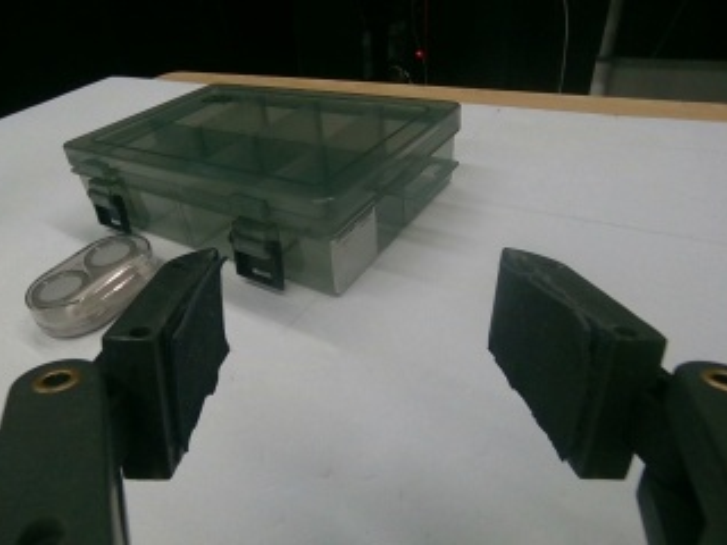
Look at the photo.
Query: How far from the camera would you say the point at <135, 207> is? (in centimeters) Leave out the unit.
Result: 26.8
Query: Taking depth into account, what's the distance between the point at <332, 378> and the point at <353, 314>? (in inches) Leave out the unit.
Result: 1.4
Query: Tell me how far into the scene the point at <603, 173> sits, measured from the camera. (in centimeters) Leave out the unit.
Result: 29.8
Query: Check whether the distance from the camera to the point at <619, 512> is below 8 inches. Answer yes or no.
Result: Yes.
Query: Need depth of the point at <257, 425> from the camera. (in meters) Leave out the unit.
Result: 0.170
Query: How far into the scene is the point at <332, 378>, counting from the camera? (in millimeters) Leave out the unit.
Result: 185
